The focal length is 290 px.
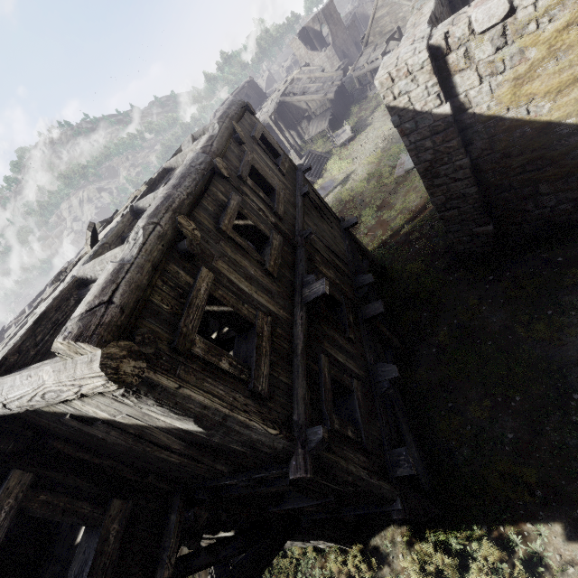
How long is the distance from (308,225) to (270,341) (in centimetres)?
477

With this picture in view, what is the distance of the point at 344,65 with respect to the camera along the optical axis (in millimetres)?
42719

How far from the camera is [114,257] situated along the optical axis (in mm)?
4484

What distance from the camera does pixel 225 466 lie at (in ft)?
12.1

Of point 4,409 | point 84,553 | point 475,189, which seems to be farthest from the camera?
point 475,189

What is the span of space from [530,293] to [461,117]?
558cm

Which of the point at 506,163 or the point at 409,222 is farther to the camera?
the point at 409,222

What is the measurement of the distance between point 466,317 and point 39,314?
36.1ft

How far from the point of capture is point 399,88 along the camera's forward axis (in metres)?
7.25

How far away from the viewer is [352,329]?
7.14 m

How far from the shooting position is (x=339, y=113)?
31875 millimetres

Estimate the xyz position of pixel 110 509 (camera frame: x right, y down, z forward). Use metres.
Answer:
(-2.37, 2.93, 3.84)

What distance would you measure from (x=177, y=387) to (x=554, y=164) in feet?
33.6

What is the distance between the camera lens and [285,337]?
491 centimetres

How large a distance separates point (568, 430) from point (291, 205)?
8.13 metres

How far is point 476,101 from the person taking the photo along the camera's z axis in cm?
711

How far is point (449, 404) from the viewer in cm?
819

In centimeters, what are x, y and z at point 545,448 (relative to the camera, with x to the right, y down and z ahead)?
(548, 340, 616)

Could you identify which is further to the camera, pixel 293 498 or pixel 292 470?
pixel 293 498

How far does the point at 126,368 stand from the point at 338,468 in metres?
3.32

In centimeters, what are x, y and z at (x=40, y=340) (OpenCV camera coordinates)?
(-347, 73, 404)

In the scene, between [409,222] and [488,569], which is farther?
[409,222]

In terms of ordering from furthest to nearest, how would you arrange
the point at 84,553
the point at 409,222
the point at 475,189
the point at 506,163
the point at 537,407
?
the point at 409,222, the point at 475,189, the point at 506,163, the point at 537,407, the point at 84,553
